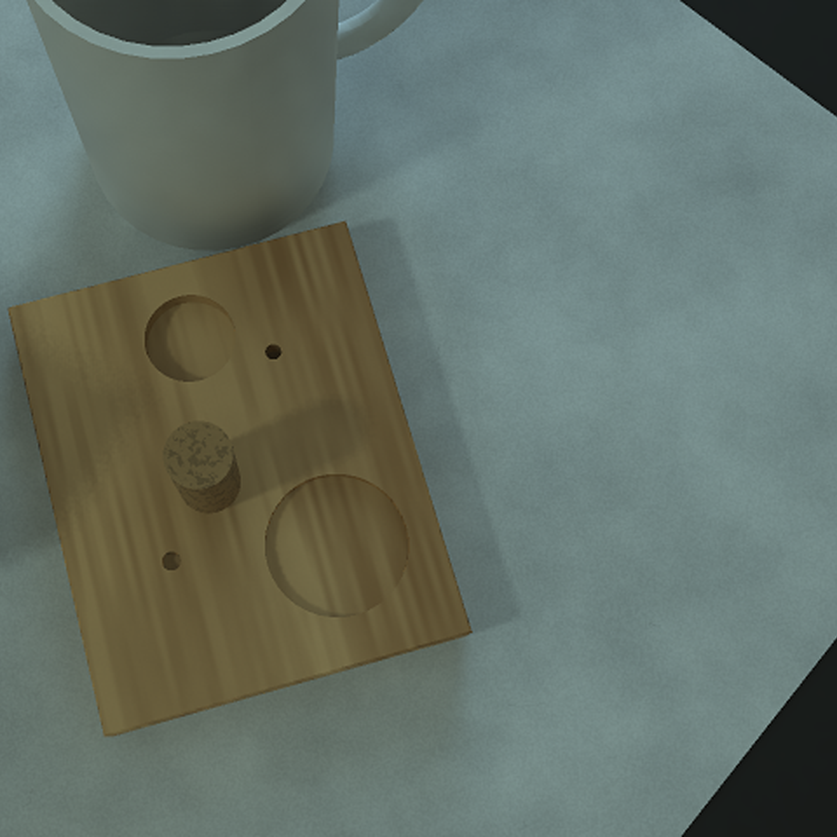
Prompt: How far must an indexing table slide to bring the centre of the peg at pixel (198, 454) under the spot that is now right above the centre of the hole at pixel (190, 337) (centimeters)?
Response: 4 centimeters.

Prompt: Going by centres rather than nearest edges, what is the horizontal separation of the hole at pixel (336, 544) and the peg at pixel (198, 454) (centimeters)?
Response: 4 centimeters.

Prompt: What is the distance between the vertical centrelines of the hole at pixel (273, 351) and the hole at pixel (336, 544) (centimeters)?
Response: 6 centimeters.

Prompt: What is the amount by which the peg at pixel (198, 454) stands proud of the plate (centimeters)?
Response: 3 centimeters.

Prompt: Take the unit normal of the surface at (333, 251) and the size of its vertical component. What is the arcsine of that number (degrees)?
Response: 90°.

